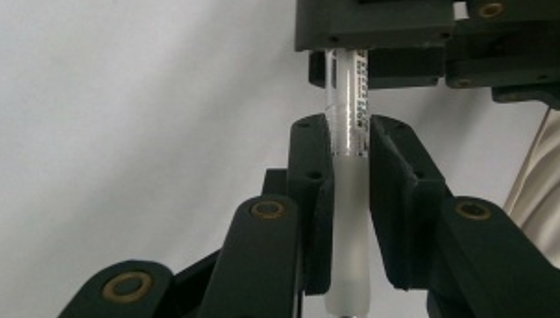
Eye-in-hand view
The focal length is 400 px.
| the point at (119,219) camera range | 14 cm. |
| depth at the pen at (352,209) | 9 cm. |
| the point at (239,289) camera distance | 6 cm. |
